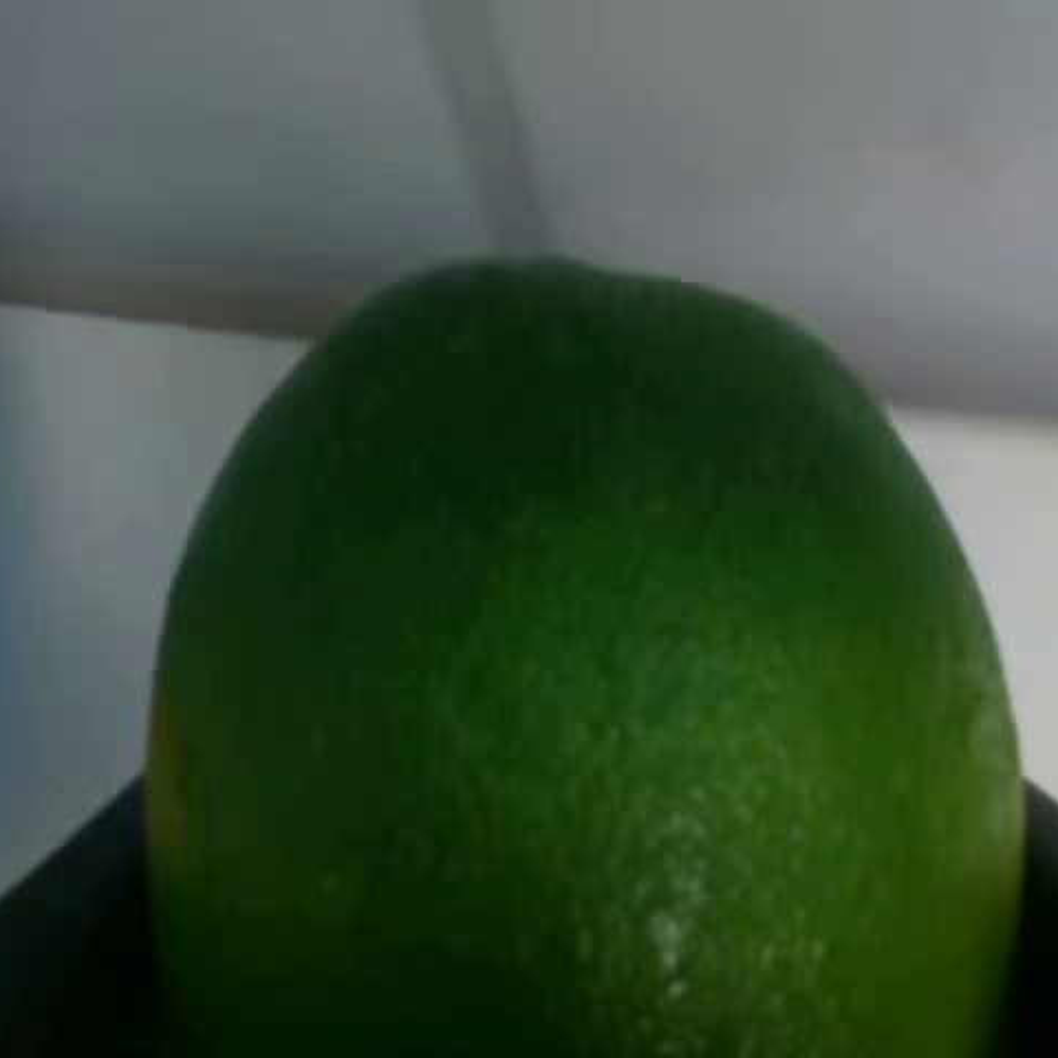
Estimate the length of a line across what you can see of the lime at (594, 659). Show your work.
Physical size ≈ 5.7 cm
Endpoints: (159, 659), (997, 659)
Size in the image = 997 − 159 = 838 px
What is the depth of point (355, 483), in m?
0.083
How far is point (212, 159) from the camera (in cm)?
22.6
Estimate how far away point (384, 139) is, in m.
0.213
